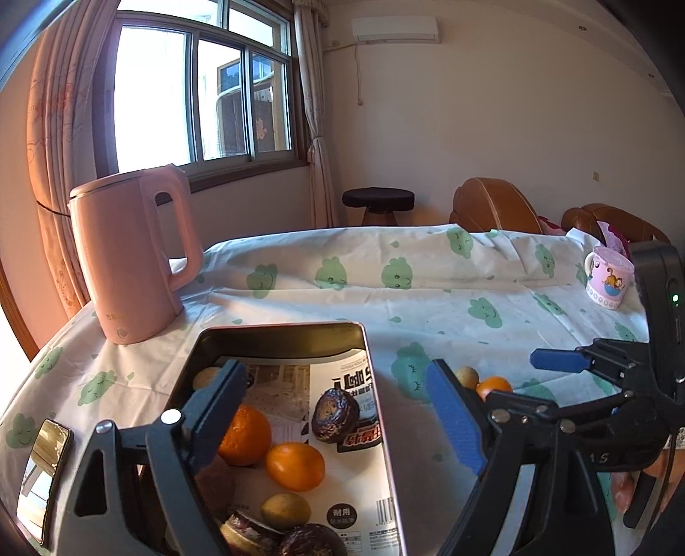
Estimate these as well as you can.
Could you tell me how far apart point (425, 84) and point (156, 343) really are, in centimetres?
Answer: 261.4
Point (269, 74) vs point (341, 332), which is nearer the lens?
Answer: point (341, 332)
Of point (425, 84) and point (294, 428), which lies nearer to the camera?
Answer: point (294, 428)
